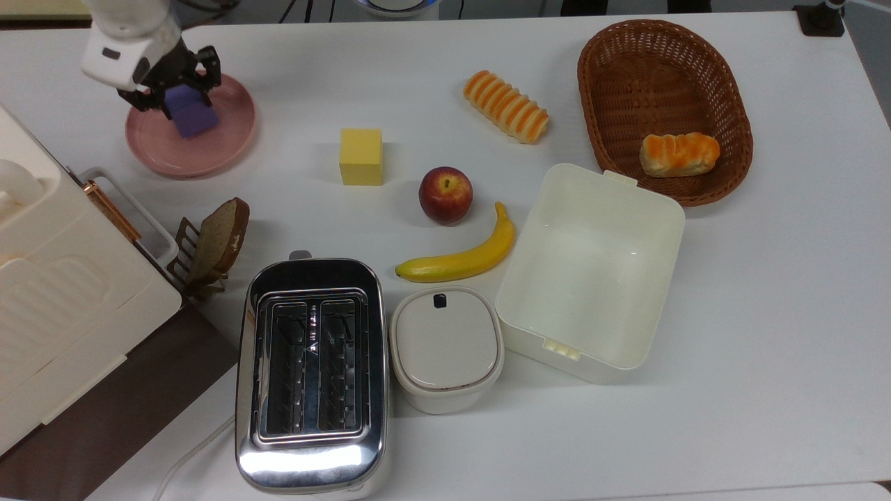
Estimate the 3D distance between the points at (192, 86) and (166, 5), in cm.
16.7
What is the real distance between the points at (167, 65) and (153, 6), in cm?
9.9
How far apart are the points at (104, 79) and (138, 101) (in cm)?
13.9
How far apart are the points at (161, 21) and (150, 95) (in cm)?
19.2
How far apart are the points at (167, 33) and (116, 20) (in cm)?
6.2
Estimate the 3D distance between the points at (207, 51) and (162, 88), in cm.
7.9
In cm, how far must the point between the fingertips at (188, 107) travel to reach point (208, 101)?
3.5
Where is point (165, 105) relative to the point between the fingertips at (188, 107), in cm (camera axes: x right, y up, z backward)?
-1.9, -0.6, 3.7
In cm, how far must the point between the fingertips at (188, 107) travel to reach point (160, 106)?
5.6
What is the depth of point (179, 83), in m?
0.86
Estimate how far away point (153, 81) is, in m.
0.80
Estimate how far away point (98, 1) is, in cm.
65.2
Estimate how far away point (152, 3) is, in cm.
69.6
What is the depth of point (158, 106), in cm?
88.3
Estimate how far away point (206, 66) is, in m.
0.86
